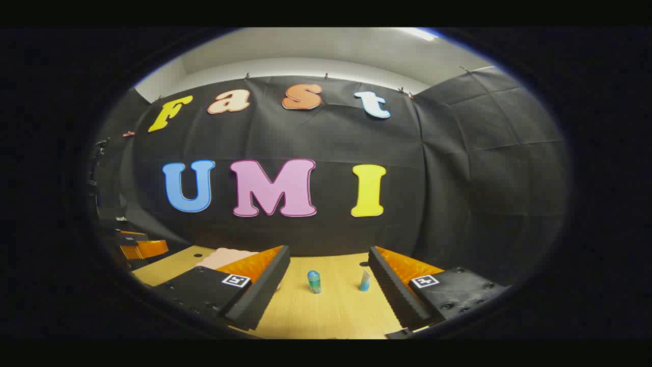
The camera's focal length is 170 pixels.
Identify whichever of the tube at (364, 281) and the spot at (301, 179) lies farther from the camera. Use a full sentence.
Between the tube at (364, 281) and the spot at (301, 179), the more distant from the lens is the spot at (301, 179).

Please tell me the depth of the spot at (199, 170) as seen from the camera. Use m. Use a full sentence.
From the lens, the spot at (199, 170) is about 0.579 m away.

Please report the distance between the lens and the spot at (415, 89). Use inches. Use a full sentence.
The spot at (415, 89) has a depth from the camera of 63.8 in.

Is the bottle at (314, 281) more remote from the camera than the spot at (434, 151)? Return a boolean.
false

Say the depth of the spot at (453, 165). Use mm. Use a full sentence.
The distance between the lens and the spot at (453, 165) is 663 mm.

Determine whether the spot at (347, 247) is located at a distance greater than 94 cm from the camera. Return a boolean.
false

